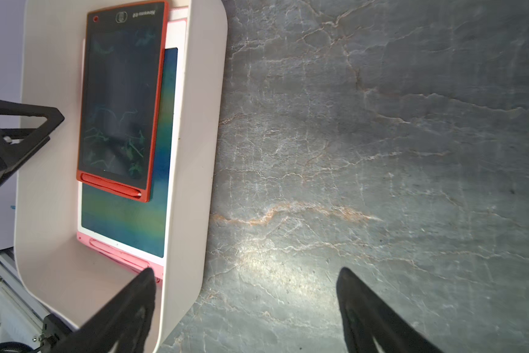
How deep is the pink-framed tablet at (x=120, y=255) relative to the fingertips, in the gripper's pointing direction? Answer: 0.133 metres or so.
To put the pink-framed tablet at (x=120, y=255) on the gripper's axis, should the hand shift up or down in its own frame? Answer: Go down.
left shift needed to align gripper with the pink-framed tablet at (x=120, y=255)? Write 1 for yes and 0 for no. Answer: 1
